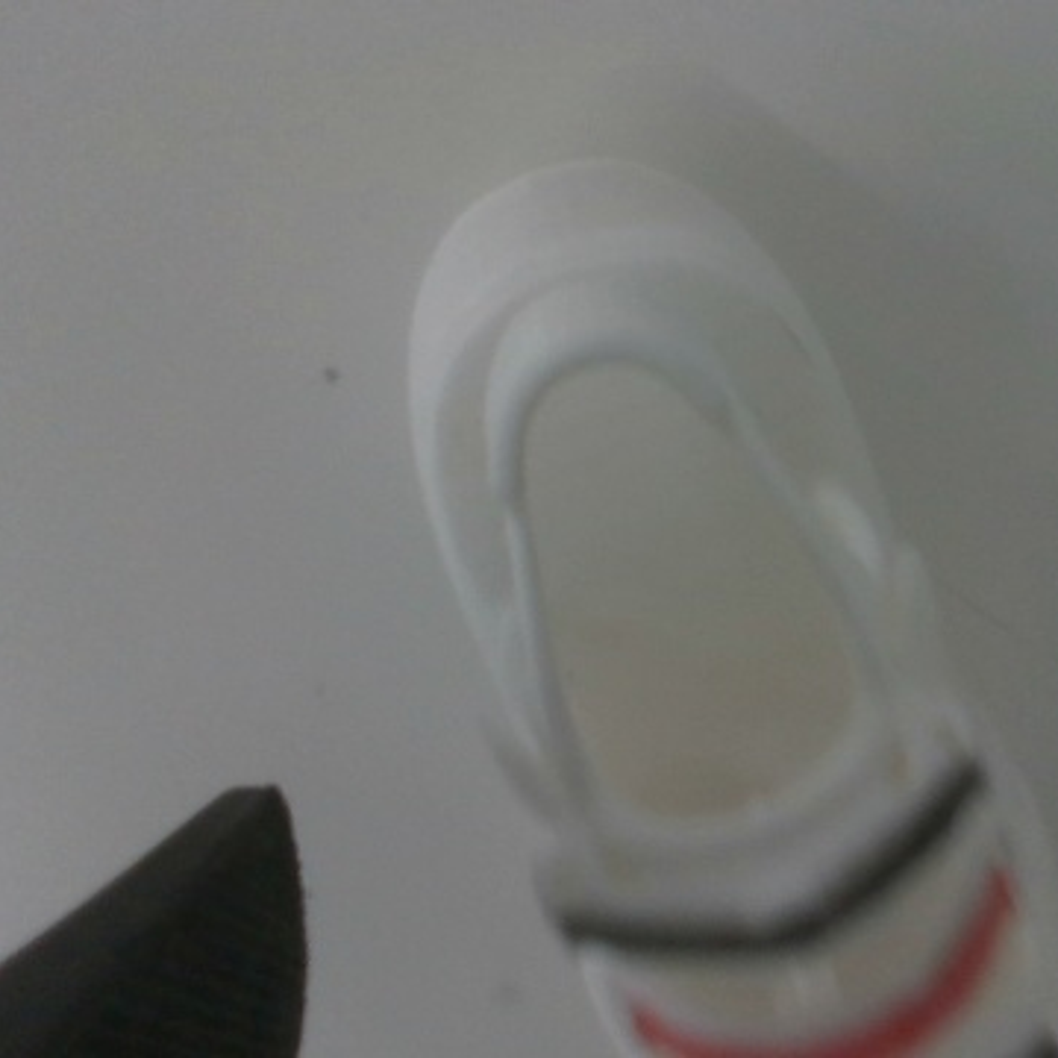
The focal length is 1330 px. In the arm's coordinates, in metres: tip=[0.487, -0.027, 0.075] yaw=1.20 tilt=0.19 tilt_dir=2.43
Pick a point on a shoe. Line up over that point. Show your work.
Shoe: at (680, 589)
Going straight down, the gripper lands at: (696, 688)
Gap right in the picture: about -0.002 m
Gap up in the picture: about 0.012 m
Picture right, in the arm's axes = (cos(yaw), sin(yaw)) = (cos(1.20), sin(1.20)) = (0.362, 0.932)
Picture up, in the arm's axes = (-sin(yaw), cos(yaw)) = (-0.932, 0.362)
Move = gap right * picture right + gap up * picture up = -0.002 * (0.362, 0.932) + 0.012 * (-0.932, 0.362) = (-0.012, 0.002) m
New position = tip + move = (0.487, -0.027) + (-0.012, 0.002) = (0.475, -0.025) m
Length of the move = sqrt((-0.012)^2 + 0.002^2) = 0.012 m
Lined up to begin with (within 0.02 m)? 0.012 < 0.02, so yes
